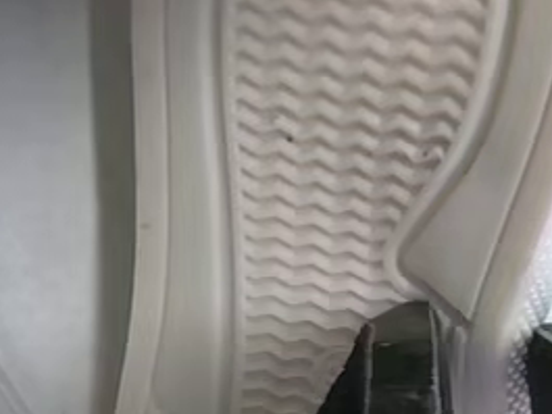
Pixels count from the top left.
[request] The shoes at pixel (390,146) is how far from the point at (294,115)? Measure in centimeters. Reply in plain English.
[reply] The distance of the point at (294,115) from the shoes at pixel (390,146) is about 1.1 cm.
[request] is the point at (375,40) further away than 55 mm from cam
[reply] yes
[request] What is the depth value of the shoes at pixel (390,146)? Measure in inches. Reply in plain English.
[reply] Along the camera's viewing axis, the shoes at pixel (390,146) is 3.7 in out.
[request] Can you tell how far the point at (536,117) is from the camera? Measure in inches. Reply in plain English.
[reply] The estimated depth of the point at (536,117) from the camera is 3.4 in.
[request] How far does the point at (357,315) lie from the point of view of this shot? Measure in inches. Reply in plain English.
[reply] The point at (357,315) appears at a camera distance of 4.0 in.
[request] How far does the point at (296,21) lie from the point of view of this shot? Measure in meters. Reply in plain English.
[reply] The distance between the lens and the point at (296,21) is 0.089 m.
